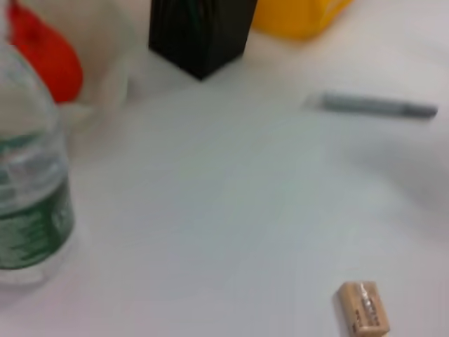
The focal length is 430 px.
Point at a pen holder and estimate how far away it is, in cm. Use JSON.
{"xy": [200, 31], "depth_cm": 37.6}
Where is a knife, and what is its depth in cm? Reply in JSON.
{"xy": [379, 104], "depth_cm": 41.4}
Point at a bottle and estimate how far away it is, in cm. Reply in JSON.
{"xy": [29, 203], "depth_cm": 19.3}
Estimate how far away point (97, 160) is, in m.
0.33
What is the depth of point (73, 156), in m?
0.33
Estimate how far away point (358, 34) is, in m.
0.52
